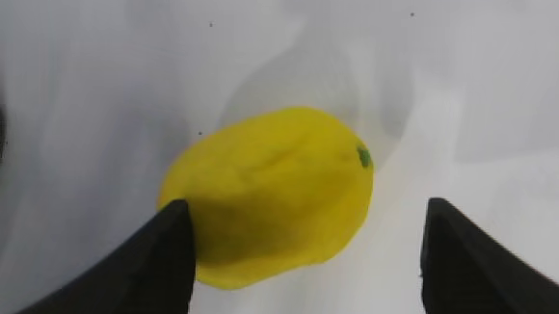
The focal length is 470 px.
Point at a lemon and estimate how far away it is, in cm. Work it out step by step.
Pixel: (275, 186)
Endpoints: (245, 121), (292, 268)
Size in the image = sqrt((292 - 245)**2 + (268 - 121)**2) = 154 px
True size ~ 4.2 cm
Distance from the camera = focal length * true size / size in the image = 470 * 4.2 / 154 = 12.8 cm
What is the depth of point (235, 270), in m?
0.12
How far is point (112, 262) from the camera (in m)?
0.09
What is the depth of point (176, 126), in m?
0.17
